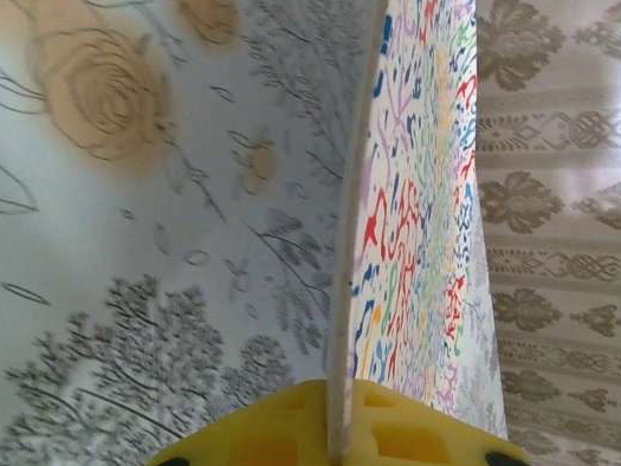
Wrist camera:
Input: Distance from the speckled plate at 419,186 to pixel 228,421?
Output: 9.7 centimetres
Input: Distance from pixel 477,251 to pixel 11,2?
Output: 35.6 centimetres
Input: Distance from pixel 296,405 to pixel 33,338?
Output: 5.2 centimetres
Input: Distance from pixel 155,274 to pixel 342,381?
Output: 6.1 centimetres
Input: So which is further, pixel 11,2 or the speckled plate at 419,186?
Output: the speckled plate at 419,186
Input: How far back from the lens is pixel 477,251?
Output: 37.7 centimetres
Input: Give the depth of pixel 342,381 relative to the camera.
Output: 7.0 centimetres
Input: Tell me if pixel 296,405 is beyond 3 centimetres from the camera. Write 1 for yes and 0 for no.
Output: 1
